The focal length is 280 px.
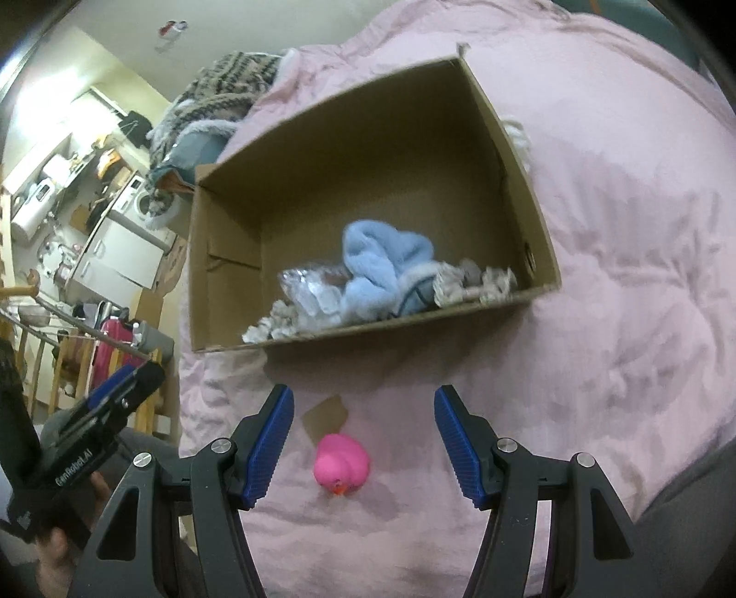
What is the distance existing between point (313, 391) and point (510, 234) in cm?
22.1

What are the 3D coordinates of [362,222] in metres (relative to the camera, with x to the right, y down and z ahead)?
(-0.003, -0.074, 0.208)

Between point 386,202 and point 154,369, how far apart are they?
24.5 centimetres

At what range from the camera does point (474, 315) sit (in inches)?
8.45

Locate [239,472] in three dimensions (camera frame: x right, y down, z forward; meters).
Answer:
(-0.036, 0.044, 0.067)

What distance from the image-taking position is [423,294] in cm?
20.7

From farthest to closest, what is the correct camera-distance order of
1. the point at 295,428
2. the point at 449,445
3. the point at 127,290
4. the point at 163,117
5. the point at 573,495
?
the point at 127,290, the point at 163,117, the point at 295,428, the point at 449,445, the point at 573,495

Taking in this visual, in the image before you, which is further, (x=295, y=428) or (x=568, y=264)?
(x=295, y=428)

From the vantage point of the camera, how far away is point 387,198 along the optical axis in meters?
0.26

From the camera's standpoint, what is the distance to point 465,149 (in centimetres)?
22.9

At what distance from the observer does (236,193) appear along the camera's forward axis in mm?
278

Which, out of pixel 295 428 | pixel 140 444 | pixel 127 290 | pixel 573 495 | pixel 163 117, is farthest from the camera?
pixel 127 290

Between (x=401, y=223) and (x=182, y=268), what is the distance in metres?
2.29

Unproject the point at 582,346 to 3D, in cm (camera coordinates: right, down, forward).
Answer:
(15.2, 1.9, 15.5)

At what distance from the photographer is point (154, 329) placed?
1.36 meters

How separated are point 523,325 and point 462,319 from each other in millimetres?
50

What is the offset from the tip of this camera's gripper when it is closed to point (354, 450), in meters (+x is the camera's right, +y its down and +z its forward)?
(-0.010, 0.066, 0.075)

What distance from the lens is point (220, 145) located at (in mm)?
563

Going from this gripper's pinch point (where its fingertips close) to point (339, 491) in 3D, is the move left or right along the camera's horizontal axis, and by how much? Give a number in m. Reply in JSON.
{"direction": "left", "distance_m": 0.020}

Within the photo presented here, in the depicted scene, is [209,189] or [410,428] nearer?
[410,428]

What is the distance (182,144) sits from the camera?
45.8 centimetres

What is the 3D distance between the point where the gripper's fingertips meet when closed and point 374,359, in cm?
11.2

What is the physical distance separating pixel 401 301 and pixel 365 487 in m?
0.15

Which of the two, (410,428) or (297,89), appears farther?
(297,89)

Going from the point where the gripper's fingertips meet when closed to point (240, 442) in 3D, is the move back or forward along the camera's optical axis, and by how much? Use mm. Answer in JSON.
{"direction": "back", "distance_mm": 52}

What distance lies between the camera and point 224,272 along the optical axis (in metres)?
0.27

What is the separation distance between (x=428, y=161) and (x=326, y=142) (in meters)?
0.10
